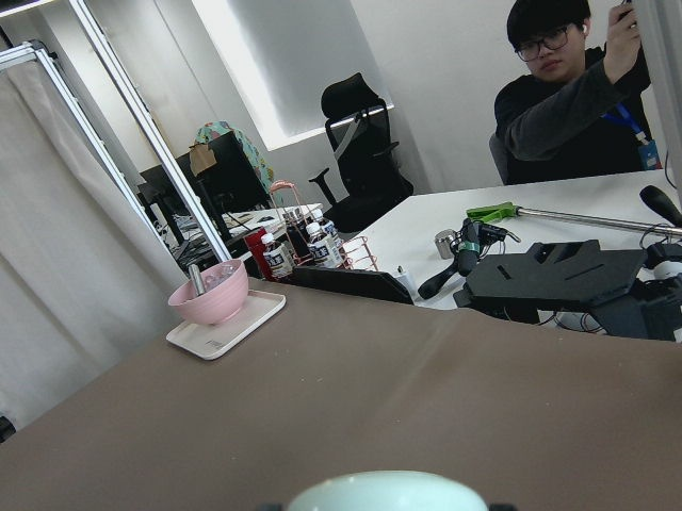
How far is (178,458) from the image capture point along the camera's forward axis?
28.94 inches

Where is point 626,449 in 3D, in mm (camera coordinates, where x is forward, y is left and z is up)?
(432, -250, -173)

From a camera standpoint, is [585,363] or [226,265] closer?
[585,363]

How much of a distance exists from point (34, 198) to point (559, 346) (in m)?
1.673

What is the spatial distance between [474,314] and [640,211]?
0.482m

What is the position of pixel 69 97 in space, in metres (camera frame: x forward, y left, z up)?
(1.692, 0.938, 0.540)

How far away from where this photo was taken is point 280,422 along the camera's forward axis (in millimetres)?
703

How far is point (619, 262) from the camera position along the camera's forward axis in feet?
2.115

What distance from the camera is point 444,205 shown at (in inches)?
58.95

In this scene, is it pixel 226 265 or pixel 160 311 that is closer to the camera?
pixel 226 265

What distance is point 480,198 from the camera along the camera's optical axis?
1.419 m

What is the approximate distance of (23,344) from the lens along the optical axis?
1600 millimetres

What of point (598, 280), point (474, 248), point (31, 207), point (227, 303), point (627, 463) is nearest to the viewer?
point (627, 463)

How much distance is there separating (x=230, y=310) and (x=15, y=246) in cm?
92.6

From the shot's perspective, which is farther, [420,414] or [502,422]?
[420,414]

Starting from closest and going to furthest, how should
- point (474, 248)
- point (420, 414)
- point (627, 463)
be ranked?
point (627, 463), point (420, 414), point (474, 248)

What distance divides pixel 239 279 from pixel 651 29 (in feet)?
3.083

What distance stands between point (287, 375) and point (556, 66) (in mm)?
1023

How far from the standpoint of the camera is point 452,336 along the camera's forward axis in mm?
697

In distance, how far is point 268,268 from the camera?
1275mm

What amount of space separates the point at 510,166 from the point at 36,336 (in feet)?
5.269

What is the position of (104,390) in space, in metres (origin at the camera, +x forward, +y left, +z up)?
(1.110, 0.535, -0.308)

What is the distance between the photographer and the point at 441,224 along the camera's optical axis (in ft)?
4.508
